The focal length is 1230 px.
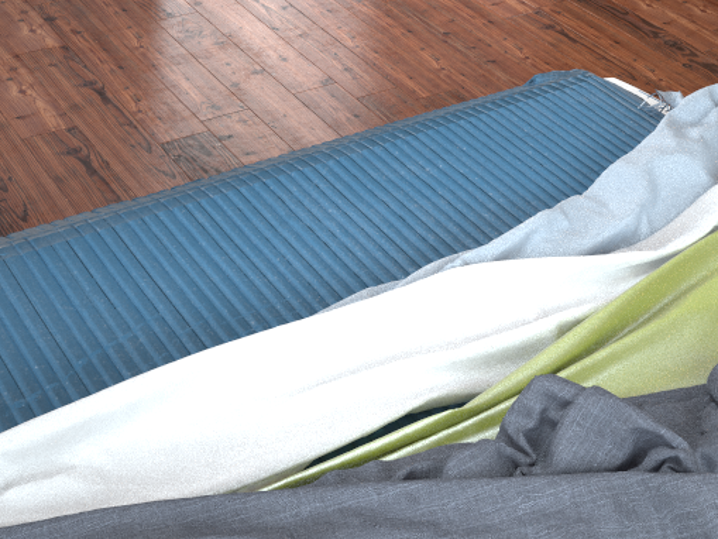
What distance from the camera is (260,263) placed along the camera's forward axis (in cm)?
214

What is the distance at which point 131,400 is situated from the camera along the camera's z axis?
1732 mm

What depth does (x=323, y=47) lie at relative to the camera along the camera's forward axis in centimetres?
343

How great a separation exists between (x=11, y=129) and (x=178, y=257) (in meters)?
1.06

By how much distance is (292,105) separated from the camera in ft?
10.4

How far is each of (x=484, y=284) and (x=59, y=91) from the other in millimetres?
1583

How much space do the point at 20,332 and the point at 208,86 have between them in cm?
137

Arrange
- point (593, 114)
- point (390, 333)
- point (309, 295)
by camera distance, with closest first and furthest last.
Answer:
point (390, 333) < point (309, 295) < point (593, 114)

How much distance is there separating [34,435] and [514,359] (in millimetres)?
698

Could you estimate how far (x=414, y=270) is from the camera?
2143mm

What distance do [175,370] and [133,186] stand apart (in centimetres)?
115

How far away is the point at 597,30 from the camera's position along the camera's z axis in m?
3.62

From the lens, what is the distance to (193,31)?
11.4 feet

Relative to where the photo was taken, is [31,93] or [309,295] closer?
[309,295]

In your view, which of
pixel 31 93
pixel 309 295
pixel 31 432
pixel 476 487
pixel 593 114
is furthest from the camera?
pixel 31 93

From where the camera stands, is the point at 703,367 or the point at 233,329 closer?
the point at 703,367

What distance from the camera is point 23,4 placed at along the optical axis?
3.55 meters

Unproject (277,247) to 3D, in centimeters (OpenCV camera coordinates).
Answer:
(-14, -4, 218)

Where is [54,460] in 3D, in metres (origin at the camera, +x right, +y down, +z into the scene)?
(-0.38, 0.23, 1.69)

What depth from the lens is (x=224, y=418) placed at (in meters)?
1.79

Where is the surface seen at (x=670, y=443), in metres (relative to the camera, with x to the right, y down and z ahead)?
(0.38, 0.21, 1.56)

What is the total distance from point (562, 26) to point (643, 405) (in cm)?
211

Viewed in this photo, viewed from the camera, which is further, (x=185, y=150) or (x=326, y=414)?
(x=185, y=150)
